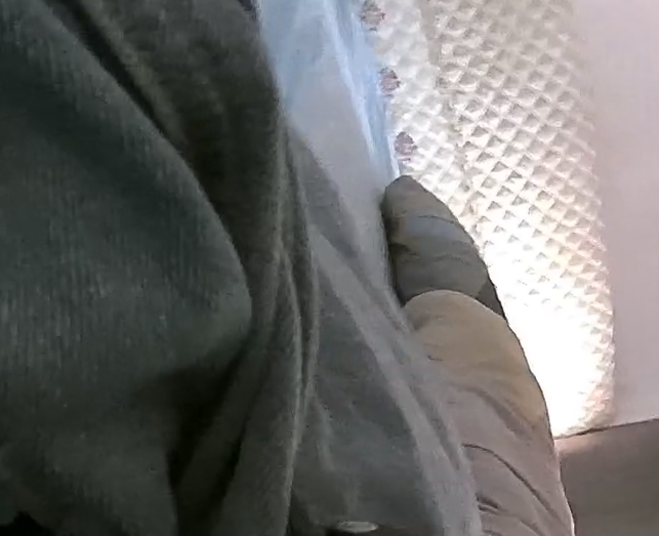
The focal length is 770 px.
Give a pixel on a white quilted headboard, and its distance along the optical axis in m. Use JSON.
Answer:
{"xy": [484, 43], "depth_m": 1.733}

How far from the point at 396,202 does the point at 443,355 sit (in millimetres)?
327

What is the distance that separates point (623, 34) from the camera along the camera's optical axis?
5.820 ft

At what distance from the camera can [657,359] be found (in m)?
2.13

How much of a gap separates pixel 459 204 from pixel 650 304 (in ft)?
2.19

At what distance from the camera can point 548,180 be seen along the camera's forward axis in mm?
1861

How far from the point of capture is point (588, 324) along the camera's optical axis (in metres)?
2.02

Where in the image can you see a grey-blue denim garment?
[64,187]

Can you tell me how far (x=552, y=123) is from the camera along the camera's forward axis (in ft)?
5.92

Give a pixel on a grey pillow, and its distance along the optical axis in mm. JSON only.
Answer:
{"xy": [474, 310], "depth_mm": 1056}

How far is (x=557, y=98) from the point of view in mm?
1776

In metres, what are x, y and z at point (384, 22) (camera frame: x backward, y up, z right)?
(-1.721, 0.567, 0.145)

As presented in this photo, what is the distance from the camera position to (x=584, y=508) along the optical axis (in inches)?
90.42

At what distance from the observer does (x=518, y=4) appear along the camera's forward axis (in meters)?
1.69

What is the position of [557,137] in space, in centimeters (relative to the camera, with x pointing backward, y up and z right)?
(-181.7, 31.8, 56.8)
